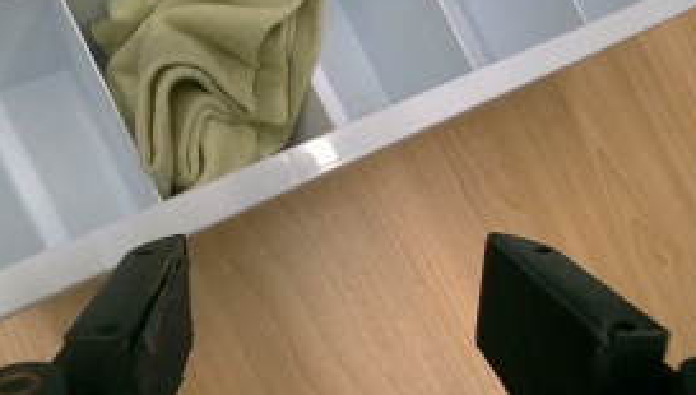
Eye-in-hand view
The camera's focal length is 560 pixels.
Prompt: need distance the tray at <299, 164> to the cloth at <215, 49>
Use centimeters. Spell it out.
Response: Five centimetres

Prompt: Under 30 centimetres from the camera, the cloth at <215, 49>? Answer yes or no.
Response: Yes

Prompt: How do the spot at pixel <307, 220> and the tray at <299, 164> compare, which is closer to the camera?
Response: The tray at <299, 164>

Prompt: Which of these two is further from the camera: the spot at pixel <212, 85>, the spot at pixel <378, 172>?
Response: The spot at pixel <378, 172>

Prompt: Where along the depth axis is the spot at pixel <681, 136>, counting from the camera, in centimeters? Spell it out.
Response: Thirty-one centimetres

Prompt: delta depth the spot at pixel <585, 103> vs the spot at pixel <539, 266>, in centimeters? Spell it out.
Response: Twenty-one centimetres

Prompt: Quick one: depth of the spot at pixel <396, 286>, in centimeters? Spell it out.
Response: Twenty-three centimetres

